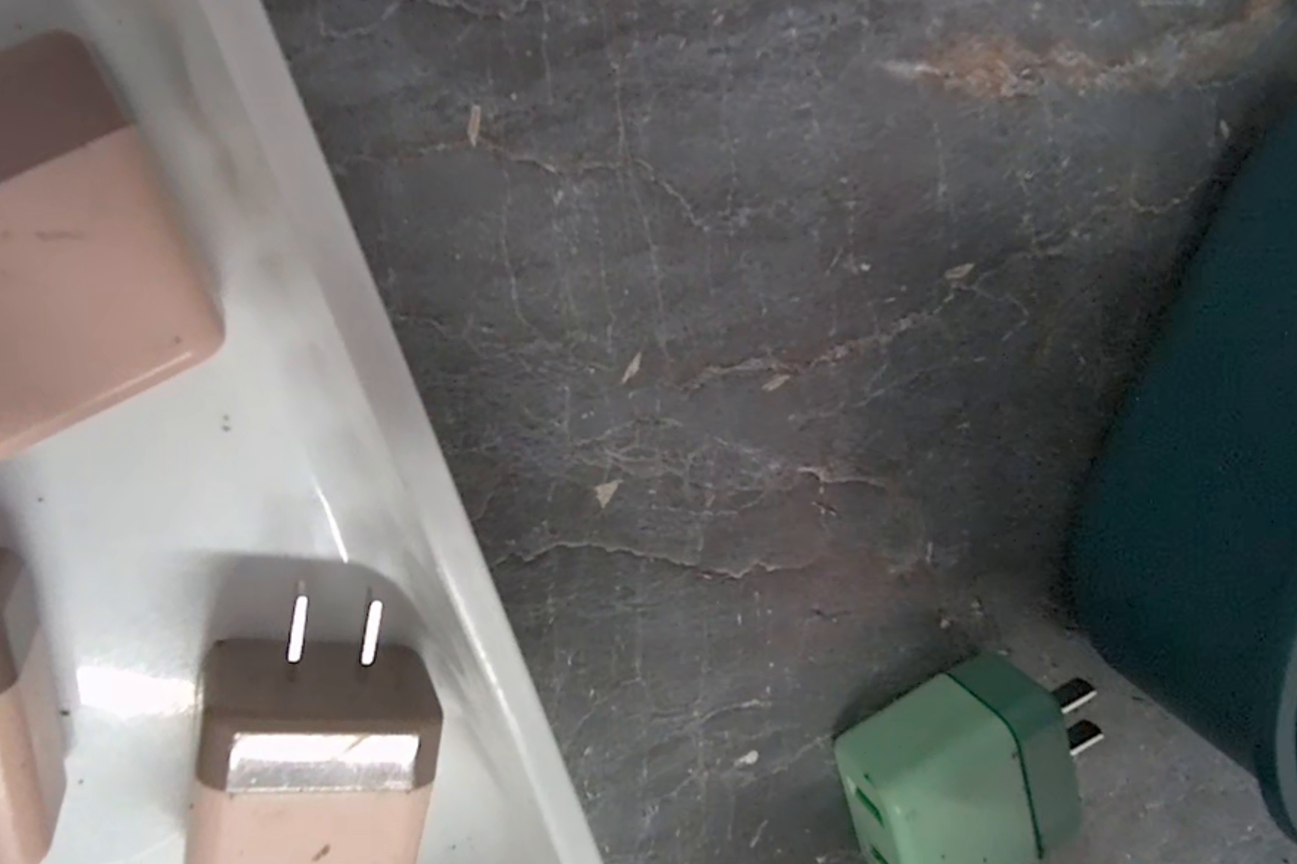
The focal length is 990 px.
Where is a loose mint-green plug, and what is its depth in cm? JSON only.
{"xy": [950, 792], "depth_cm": 22.3}
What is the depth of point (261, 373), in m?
0.173
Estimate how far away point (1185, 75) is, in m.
0.217
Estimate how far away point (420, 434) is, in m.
0.117
